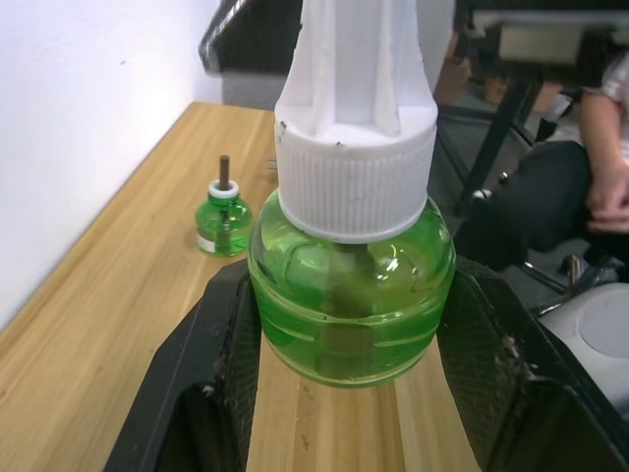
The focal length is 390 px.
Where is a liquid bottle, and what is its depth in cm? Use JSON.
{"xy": [352, 250], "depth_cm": 6.7}
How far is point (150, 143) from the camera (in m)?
0.442
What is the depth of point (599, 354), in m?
0.314
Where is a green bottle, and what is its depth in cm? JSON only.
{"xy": [223, 216], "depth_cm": 28.7}
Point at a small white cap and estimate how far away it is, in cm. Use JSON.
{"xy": [357, 108], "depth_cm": 5.8}
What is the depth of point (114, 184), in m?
0.368
